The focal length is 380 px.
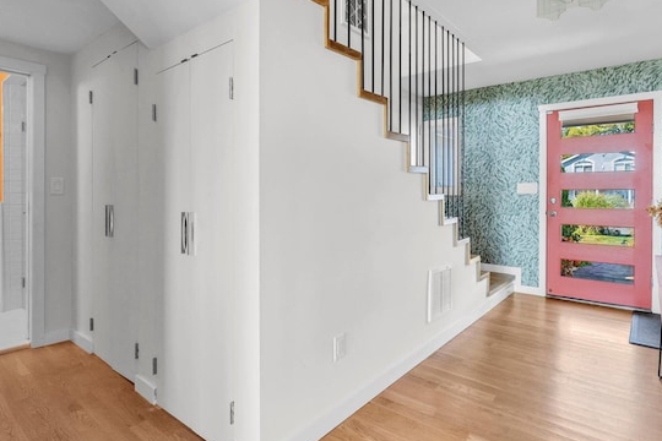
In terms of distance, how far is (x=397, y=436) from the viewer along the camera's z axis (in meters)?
1.84

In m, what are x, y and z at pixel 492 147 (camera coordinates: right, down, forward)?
(1.96, -0.89, 4.43)

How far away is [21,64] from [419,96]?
4.11 metres

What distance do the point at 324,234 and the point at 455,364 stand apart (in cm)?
150

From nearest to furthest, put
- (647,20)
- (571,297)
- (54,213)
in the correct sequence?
(647,20)
(54,213)
(571,297)

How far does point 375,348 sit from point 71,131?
2966mm

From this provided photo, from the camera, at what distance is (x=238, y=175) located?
162 cm

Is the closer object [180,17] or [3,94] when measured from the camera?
[180,17]

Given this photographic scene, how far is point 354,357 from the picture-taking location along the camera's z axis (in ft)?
6.77

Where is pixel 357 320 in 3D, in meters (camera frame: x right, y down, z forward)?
(0.15, 0.54, 2.07)

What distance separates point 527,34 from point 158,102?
9.29ft

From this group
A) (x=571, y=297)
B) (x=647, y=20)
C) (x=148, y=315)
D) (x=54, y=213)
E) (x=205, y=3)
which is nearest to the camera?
(x=205, y=3)

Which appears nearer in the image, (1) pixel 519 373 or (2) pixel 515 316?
(1) pixel 519 373

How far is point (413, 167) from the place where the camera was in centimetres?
242

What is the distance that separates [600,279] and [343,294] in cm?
336

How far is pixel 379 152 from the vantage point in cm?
215

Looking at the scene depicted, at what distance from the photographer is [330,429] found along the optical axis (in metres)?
1.90

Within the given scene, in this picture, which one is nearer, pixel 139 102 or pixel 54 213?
pixel 139 102

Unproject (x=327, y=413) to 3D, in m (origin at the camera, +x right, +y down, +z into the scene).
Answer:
(-0.01, 0.95, 1.89)

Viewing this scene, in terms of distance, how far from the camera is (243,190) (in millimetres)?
1604

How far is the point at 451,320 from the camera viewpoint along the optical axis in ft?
9.94

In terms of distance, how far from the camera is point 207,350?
183 cm

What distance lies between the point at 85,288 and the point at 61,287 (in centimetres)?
34
